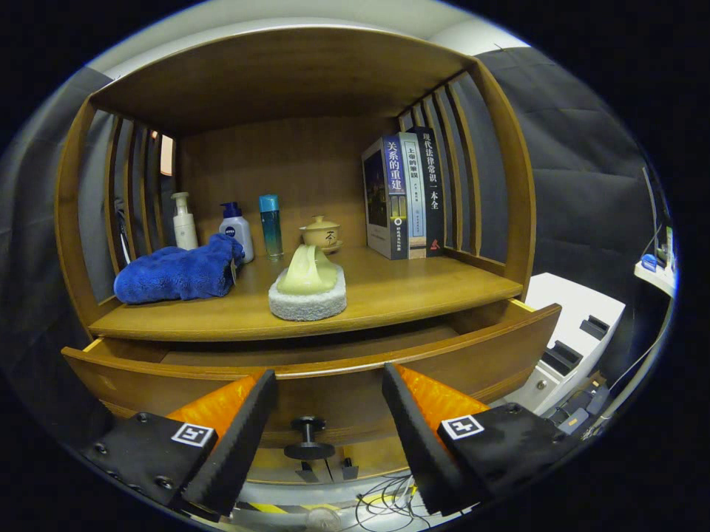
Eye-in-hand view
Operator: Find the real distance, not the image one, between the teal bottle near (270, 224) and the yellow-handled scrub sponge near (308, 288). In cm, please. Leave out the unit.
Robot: 28.1
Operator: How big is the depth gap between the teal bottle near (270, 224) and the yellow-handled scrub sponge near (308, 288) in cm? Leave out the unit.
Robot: 22.7
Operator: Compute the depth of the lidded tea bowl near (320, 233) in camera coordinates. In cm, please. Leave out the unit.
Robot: 45.2
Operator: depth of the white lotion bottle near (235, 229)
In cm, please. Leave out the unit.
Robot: 42.0
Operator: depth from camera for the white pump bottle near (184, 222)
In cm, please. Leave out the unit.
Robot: 38.4
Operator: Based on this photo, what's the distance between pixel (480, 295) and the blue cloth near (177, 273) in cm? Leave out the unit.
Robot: 34.2
